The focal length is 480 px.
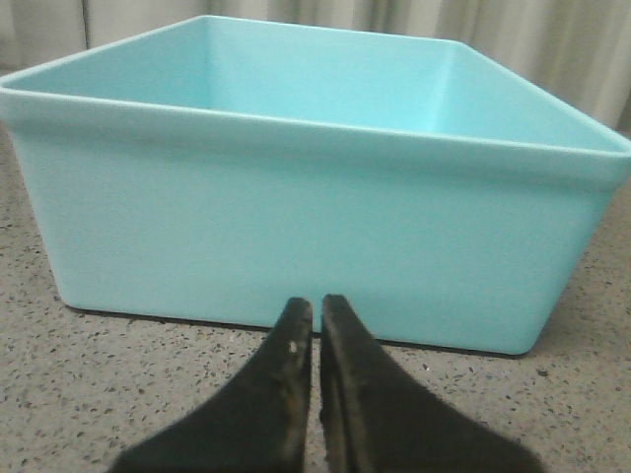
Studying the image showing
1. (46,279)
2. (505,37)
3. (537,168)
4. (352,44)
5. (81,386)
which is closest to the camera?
(537,168)

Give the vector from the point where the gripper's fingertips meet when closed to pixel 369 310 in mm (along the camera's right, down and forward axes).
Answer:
(24, 9, 101)

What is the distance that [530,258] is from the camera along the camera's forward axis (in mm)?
197

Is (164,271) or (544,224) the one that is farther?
(164,271)

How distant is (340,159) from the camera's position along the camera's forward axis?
17.9cm

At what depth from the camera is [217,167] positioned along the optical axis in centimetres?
18.3

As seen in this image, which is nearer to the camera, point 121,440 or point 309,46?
point 121,440

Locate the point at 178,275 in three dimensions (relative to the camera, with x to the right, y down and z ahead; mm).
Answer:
(-60, 26, 213)

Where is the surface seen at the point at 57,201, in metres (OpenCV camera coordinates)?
(-0.103, -0.006, 0.196)

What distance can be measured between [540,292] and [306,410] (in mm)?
170

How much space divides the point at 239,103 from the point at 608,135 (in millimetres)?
342

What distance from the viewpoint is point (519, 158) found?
0.17 m

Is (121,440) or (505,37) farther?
(505,37)

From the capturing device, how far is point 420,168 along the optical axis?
17.8 centimetres

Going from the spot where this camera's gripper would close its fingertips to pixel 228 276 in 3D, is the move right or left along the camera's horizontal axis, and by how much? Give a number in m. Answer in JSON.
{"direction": "left", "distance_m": 0.038}

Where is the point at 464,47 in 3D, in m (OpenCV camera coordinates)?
(0.129, -0.147, 0.426)

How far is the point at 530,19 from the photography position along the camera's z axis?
0.59 m

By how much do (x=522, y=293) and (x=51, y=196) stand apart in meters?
0.20

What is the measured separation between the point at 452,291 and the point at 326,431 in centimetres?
12.3

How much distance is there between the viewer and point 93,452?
0.564 ft

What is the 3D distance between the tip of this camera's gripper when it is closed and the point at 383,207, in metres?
0.09

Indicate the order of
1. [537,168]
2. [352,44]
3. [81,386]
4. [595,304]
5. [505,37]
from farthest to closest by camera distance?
[505,37] → [352,44] → [595,304] → [81,386] → [537,168]

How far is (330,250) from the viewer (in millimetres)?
201

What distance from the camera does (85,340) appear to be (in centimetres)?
21.8

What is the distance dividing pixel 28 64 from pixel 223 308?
0.58m

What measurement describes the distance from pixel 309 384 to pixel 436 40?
418 millimetres

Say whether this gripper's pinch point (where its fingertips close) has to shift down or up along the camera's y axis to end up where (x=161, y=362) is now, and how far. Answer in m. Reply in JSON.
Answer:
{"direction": "down", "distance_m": 0.029}
